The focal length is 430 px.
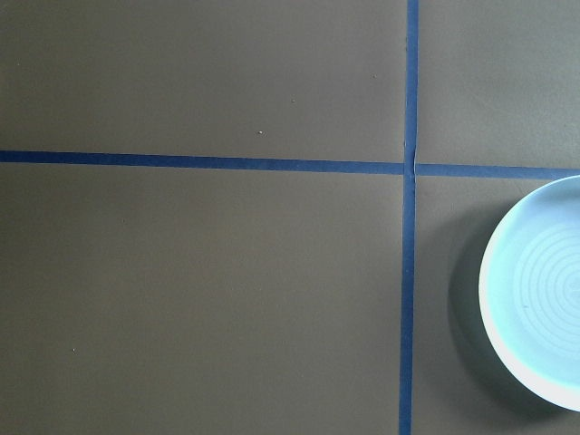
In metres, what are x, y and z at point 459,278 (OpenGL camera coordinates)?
(0.140, -0.044, -0.352)

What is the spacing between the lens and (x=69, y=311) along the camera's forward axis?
35.3cm

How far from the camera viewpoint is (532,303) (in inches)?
13.55

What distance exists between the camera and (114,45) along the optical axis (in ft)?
1.201

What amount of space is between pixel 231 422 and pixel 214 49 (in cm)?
31.3

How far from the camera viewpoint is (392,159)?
35.8cm

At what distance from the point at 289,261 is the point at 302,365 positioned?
0.086 metres

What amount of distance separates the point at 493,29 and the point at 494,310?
0.237m

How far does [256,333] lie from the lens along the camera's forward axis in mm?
351

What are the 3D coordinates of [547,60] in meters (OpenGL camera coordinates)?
(0.219, 0.141, -0.361)

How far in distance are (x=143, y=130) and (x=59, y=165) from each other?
0.077 meters

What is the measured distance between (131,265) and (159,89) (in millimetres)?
152

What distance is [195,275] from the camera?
354mm

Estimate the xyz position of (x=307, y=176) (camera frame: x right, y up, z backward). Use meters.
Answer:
(0.015, 0.042, -0.359)

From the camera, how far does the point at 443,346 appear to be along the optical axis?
1.144 ft

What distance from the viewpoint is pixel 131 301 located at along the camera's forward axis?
1.160 ft

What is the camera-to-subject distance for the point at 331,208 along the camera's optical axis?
1.170 feet

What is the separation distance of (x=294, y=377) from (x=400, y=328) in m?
0.096
